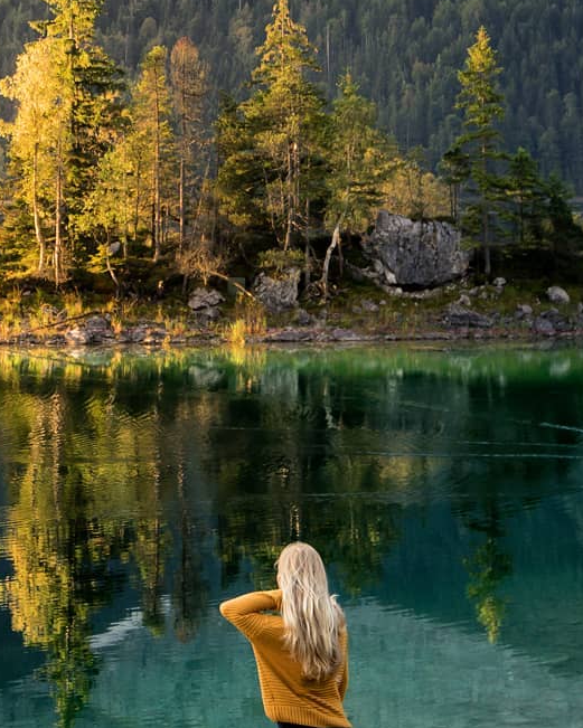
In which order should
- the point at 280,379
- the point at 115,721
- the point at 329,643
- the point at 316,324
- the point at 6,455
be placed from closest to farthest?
the point at 329,643, the point at 115,721, the point at 6,455, the point at 280,379, the point at 316,324

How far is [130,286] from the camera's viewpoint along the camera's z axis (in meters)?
58.4

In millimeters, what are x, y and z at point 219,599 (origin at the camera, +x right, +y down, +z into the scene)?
(-960, 3167, 21417)

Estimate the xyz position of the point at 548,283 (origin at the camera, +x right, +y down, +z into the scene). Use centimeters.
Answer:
(967, -302, 6093)

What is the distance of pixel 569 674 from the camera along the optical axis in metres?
18.2

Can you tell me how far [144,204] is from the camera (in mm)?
60286

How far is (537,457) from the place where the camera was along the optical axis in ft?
110

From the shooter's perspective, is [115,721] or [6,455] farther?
[6,455]

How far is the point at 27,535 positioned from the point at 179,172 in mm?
36954

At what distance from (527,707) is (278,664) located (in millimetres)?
8583

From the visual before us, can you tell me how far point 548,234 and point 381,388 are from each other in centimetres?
2079

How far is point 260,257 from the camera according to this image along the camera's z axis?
5952 cm

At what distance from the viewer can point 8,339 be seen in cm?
5397

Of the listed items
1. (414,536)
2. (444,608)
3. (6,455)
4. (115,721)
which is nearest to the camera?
(115,721)

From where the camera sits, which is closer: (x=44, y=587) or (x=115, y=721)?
(x=115, y=721)

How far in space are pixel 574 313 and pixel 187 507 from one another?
33.9 metres

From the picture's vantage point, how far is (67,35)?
5903cm

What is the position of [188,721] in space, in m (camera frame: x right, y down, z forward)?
(-1.06, 3.67, 16.35)

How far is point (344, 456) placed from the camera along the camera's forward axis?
33.1 metres

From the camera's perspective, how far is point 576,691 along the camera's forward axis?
690 inches

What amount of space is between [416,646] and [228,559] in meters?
5.26

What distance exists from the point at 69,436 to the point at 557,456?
410 inches

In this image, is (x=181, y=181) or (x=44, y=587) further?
(x=181, y=181)
